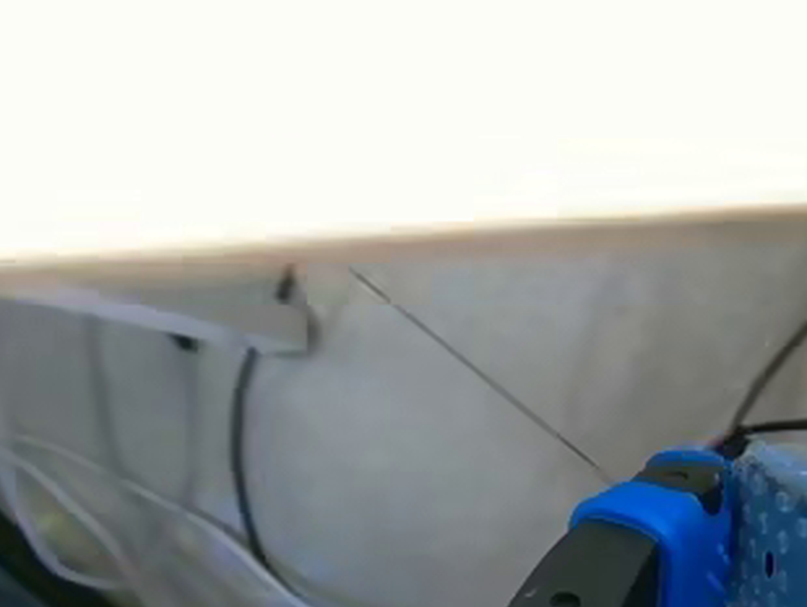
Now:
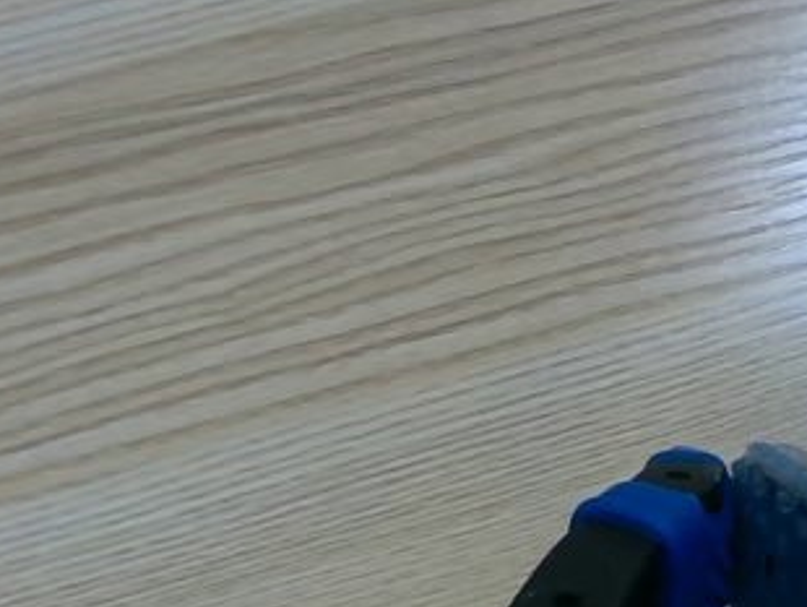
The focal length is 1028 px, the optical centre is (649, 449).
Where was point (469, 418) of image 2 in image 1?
out of view
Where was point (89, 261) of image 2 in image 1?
out of view
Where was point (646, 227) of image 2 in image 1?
out of view
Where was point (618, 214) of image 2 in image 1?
out of view
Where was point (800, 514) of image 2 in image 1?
on the gripper
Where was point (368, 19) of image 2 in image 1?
out of view
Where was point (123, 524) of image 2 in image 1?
out of view
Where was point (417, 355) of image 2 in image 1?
out of view
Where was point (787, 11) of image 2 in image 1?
out of view
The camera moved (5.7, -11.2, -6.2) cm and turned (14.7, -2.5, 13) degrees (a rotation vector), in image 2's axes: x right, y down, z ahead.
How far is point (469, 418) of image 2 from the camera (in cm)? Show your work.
In image 1: out of view, so can't triangulate
Depth ~ 18.1 cm
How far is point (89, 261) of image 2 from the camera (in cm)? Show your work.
In image 1: out of view, so can't triangulate
Depth ~ 18.8 cm
